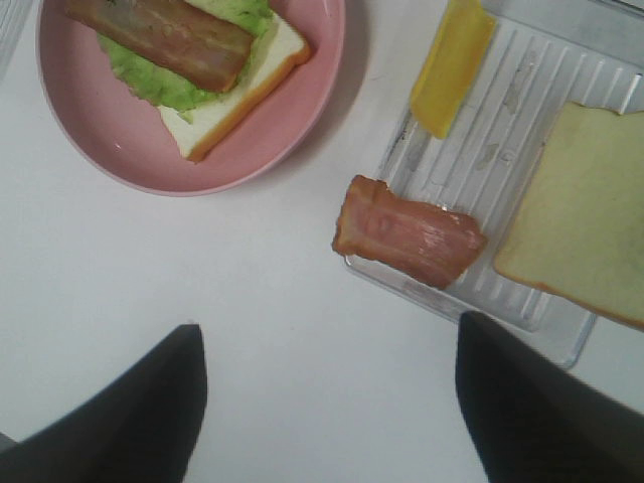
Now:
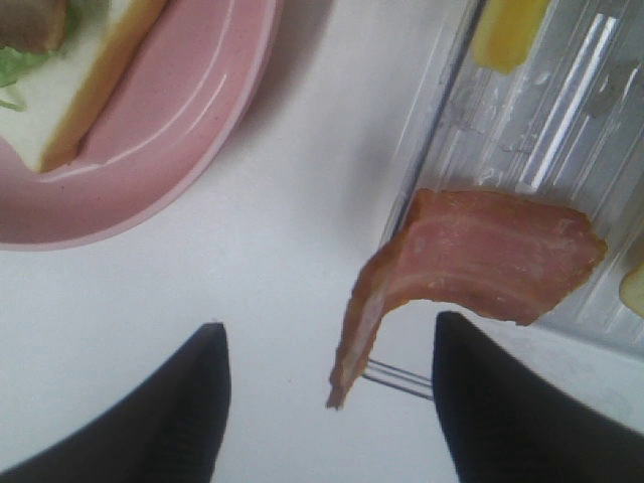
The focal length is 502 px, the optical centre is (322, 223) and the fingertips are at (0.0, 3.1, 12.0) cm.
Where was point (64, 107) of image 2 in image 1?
[212, 125]
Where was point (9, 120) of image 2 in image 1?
[182, 127]
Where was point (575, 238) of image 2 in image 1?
[468, 232]
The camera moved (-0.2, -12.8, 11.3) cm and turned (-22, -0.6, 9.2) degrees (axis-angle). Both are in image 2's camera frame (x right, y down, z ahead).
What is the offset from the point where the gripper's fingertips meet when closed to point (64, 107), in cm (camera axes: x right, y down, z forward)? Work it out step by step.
In image 1: (212, 125)
Lens distortion: small
Without the rotation = (212, 125) rotated by (22, 0.6, -9.2) degrees = (167, -78)
Parallax in y = -78 − 107 = -185 px
Pixels from centre = -78 − 223 = -301 px
Depth = (focal length × move down − pixels from centre × move ahead) ÷ parallax = (502 × (-12.8) − (-301) × 11.3) ÷ (-185) = (-6425.6 − (-3401.3)) ÷ (-185) = -3024.3 ÷ (-185) = 16.3 cm
Right of the camera ≈ -8.2 cm
Down from the camera ≈ -3.7 cm
From the fingertips = (right, down, depth) − fingertips = (-8.2, -3.7, 16.3) − (0.0, 3.1, 12.0) = (-8.2, -6.8, 4.3) cm
Would closing now pinch that exact spot? no
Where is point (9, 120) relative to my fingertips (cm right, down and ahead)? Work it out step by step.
In image 1: (182, 127)
Lens distortion: small
Without the rotation = (182, 127) rotated by (22, 0.6, -9.2) degrees = (133, -70)
Parallax in y = -70 − 120 = -190 px
Pixels from centre = -70 − 223 = -293 px
Depth = (focal length × move down − pixels from centre × move ahead) ÷ parallax = (502 × (-12.8) − (-293) × 11.3) ÷ (-190) = (-6425.6 − (-3310.9)) ÷ (-190) = -3114.7 ÷ (-190) = 16.4 cm
Right of the camera = (x − centre x) × depth ÷ focal length = (9 − 322) × 16.4 ÷ 502 = -10.2 cm
Down from the camera = (y − centre y) × depth ÷ focal length = (120 − 223) × 16.4 ÷ 502 = -3.4 cm
From the fingertips = (right, down, depth) − fingertips = (-10.2, -3.4, 16.4) − (0.0, 3.1, 12.0) = (-10.2, -6.5, 4.4) cm
Would closing now pinch that exact spot? no
